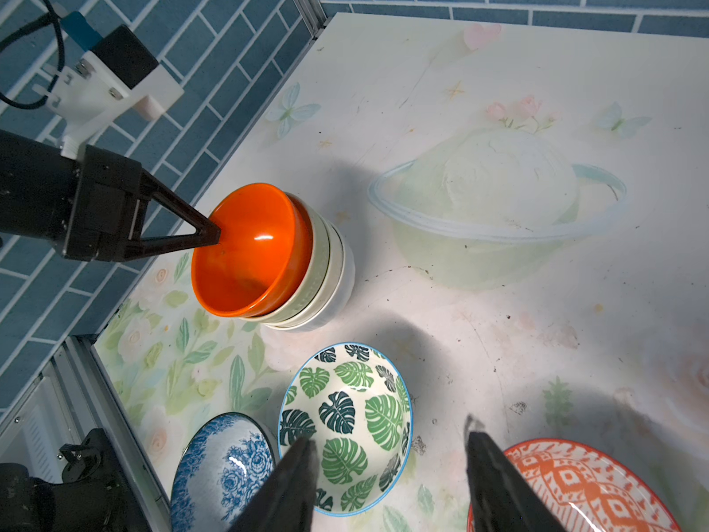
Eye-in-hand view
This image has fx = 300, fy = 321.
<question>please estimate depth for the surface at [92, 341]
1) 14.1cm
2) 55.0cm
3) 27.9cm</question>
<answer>2</answer>
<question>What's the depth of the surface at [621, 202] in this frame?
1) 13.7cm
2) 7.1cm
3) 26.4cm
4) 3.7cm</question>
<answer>3</answer>
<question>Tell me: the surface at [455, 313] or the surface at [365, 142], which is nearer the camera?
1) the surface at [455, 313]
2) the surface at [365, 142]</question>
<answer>1</answer>
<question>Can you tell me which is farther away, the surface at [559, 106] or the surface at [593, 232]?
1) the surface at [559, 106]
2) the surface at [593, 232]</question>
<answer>1</answer>
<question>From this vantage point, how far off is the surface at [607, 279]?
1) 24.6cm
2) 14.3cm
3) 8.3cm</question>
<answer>1</answer>
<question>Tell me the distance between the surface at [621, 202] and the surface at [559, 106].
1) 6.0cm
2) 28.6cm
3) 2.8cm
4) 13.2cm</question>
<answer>4</answer>
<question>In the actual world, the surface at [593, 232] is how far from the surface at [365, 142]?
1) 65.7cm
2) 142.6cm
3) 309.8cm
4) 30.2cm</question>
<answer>4</answer>
